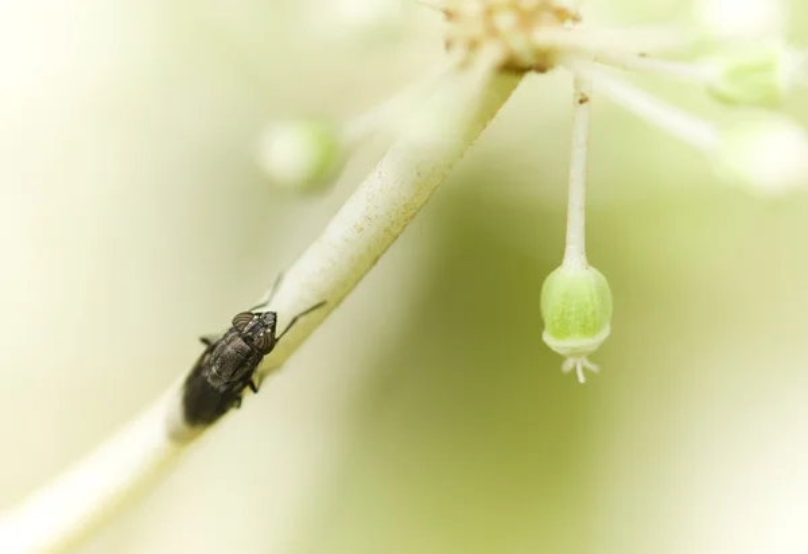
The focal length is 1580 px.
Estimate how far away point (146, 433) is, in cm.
9.5
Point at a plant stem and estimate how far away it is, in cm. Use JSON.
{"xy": [578, 175], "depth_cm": 7.5}
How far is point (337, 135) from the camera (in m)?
0.084
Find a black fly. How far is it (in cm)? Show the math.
Position in the image: (230, 365)
Endpoints: (185, 421), (321, 302)
Size in pixels = √((321 − 185)² + (421 − 302)²) = 181 px
Physical size ≈ 1.1 cm
Depth = focal length × physical size ÷ size in pixels = 1580 × 1.1 ÷ 181 = 9.6 cm
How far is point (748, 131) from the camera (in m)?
0.073
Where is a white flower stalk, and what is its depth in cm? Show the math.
Position in the image: (574, 275)
Endpoints: (579, 76), (579, 380)
Size in pixels = 380 − 76 = 304 px
Physical size ≈ 1.5 cm
Depth = focal length × physical size ÷ size in pixels = 1580 × 1.5 ÷ 304 = 7.8 cm
